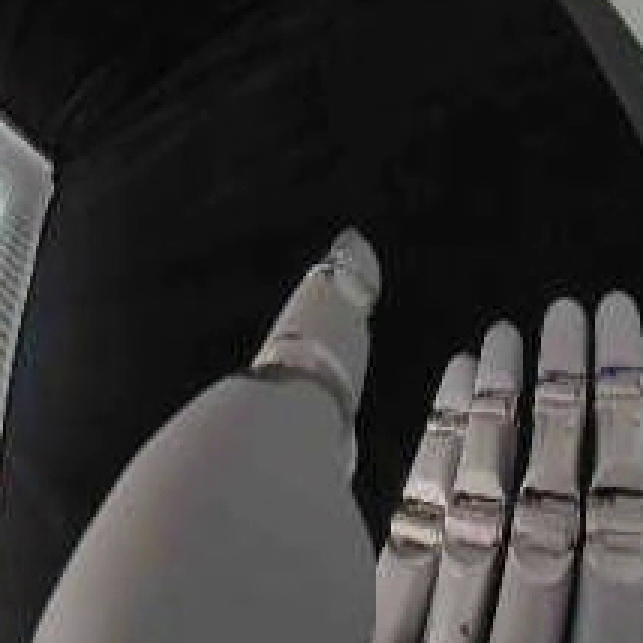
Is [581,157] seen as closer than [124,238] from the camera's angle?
Yes

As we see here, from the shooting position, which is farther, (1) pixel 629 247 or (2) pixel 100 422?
(2) pixel 100 422

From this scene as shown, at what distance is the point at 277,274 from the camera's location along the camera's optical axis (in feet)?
2.726

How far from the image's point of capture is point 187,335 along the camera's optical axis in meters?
0.889

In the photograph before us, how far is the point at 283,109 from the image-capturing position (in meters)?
1.026

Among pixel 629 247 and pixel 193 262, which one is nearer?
pixel 629 247

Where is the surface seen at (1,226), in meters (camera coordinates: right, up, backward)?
(-1.292, 0.371, -1.384)

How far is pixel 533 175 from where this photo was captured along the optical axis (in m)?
0.667

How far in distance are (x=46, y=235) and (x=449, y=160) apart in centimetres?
156.6

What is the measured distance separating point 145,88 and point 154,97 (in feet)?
0.448

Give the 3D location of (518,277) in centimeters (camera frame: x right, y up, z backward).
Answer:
(31.2, 6.5, -61.3)

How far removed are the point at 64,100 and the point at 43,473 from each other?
1314 millimetres

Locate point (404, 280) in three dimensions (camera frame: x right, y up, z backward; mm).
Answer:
(142, 58, -703)

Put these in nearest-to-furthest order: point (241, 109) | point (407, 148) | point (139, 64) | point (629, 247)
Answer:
1. point (629, 247)
2. point (407, 148)
3. point (241, 109)
4. point (139, 64)

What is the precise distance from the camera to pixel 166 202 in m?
1.116

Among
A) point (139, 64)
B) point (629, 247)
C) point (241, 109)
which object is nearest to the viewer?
point (629, 247)

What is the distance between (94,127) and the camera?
5.359 feet

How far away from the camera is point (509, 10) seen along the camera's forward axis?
2.745ft

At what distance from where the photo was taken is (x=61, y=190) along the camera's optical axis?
1.572m

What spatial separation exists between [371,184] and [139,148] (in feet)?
3.040

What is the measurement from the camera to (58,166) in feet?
5.551

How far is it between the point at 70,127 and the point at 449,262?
183.6 centimetres

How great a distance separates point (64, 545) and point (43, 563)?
12.6 centimetres
